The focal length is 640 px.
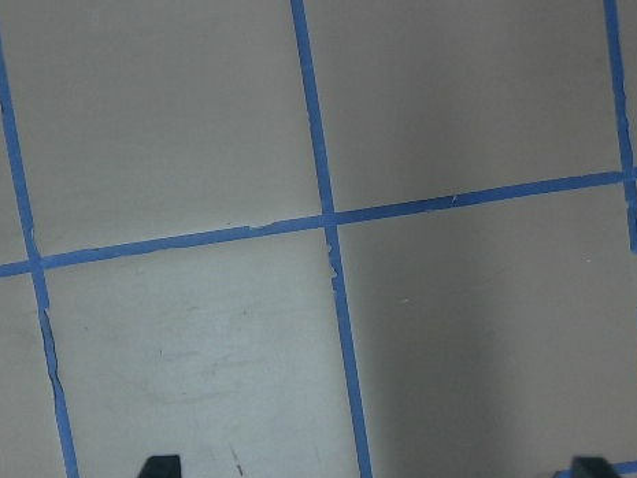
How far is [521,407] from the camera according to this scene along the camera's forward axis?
519 mm

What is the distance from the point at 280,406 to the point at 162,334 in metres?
0.11

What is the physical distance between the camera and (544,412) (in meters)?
0.52

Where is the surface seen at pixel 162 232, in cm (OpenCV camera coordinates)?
(-12.6, -0.6, 51.2)

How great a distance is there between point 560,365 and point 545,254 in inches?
3.62

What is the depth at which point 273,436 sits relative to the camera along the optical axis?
0.52 metres

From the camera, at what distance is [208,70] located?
50.2cm

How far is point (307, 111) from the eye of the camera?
504 millimetres

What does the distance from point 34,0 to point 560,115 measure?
0.42 meters

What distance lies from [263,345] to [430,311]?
139 mm

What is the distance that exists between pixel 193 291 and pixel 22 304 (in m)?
0.14

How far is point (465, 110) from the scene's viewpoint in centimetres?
50.2

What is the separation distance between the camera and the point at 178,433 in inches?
20.60

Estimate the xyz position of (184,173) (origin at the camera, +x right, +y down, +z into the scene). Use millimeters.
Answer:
(-107, -52, 508)

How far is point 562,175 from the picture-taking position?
0.51 m

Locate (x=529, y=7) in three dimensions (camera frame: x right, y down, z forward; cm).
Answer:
(16.5, -18.1, 49.6)

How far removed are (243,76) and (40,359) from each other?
28.3 cm

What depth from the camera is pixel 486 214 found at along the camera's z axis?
1.666 feet
